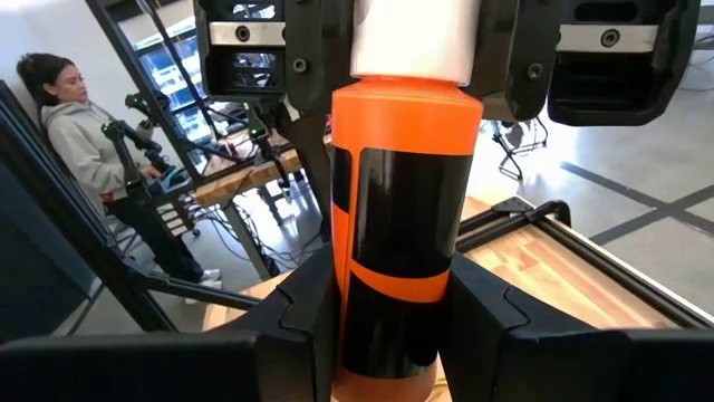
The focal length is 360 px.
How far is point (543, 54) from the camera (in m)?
0.096
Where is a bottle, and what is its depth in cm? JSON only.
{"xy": [405, 116], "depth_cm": 6.7}
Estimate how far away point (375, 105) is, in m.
0.068
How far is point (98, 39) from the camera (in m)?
2.684
